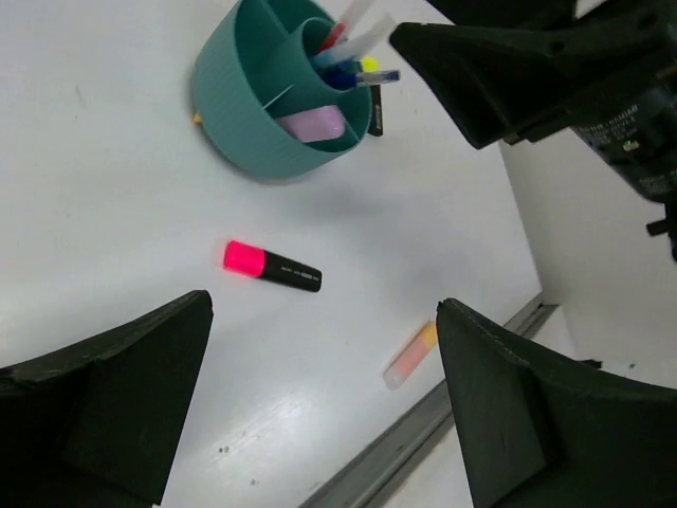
Q: Which is closer to the camera if you compare the pink cap near (243,258) and the lilac stick near (312,124)?
A: lilac stick
Q: What's the z-distance of the thin blue pen near (354,77) from the camera? Measure in cm. Leave out the unit.
A: 33.6
Q: does the camera sit more than 10 cm from point (529,423)
(Y/N)
A: N
Q: What is the depth value of the round teal plastic desk organizer near (243,127)? Measure in cm. Leave out the unit.
A: 33.0
Q: Work out whether point (125,87) or point (418,478) is the more distant one.
A: point (418,478)
Q: Can you tell how far point (434,73) is from the camera? Measure in cm. Leave out the unit.
A: 22.5
Q: From the round teal plastic desk organizer near (243,127), how far is the thin blue pen near (354,77)? Measure in cm. Leave out the unit.
A: 9.8
